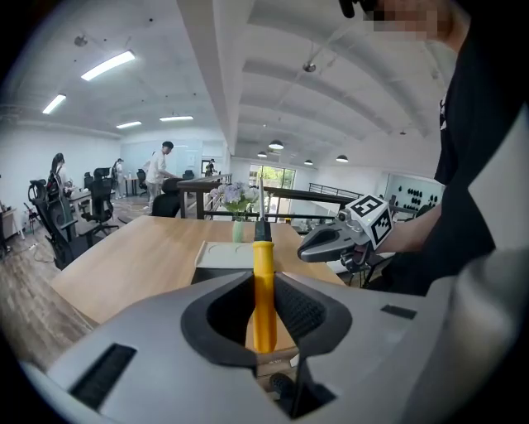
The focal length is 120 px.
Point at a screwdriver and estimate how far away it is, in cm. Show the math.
Location: (263, 258)
Edges: (253, 271), (274, 271)
Span in the image = 274 - 253 = 21 px
Real span ~ 1.9 cm
Distance from the camera = focal length * real span / span in the image = 120 * 1.9 / 21 = 10.9 cm
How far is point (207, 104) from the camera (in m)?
2.807
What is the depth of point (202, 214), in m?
0.949
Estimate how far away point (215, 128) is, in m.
4.007
